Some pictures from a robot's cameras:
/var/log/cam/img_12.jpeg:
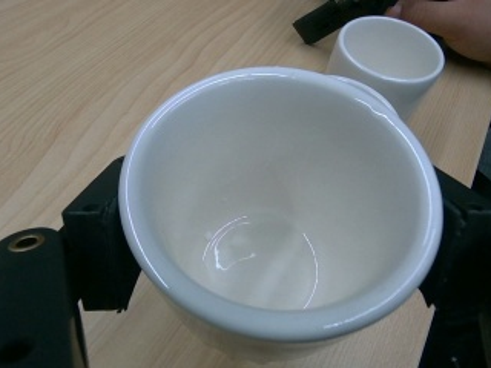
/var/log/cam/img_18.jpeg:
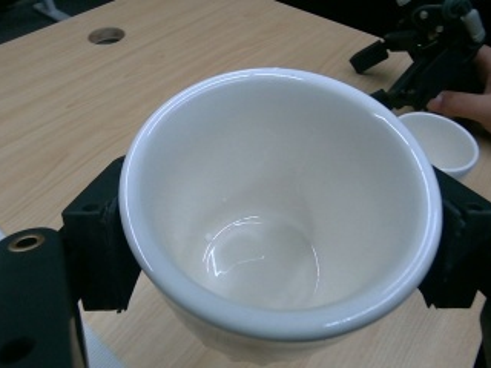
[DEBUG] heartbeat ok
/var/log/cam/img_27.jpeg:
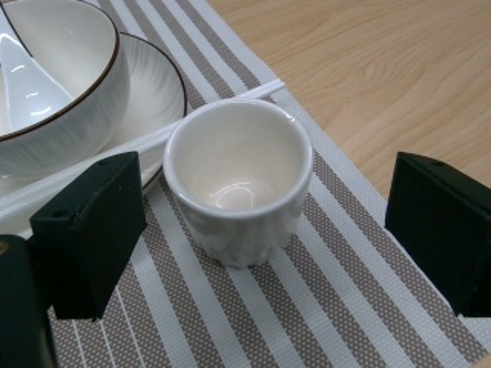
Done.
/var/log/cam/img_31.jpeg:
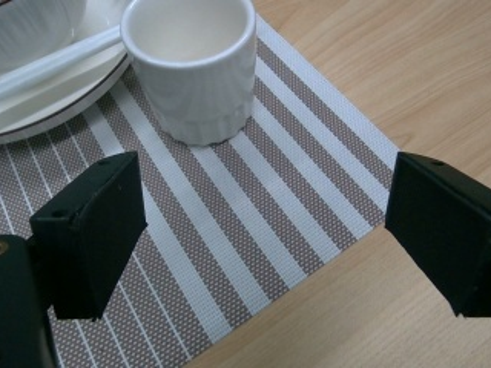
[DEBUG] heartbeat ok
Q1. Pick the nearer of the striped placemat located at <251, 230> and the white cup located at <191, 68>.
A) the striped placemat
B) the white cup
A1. B

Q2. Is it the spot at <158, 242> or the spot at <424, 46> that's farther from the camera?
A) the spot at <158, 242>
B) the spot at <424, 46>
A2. B

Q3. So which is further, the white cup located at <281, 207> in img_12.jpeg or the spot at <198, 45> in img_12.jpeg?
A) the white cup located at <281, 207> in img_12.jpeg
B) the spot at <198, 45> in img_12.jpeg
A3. B

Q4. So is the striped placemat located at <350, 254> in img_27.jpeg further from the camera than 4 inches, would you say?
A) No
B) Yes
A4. B

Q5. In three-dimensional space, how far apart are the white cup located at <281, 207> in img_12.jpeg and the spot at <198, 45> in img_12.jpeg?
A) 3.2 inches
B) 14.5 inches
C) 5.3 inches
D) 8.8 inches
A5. D

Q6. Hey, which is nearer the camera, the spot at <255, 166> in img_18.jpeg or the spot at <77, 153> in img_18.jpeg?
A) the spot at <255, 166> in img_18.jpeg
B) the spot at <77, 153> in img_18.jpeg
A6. A

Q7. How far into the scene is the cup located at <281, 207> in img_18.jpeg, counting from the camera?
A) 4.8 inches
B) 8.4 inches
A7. A

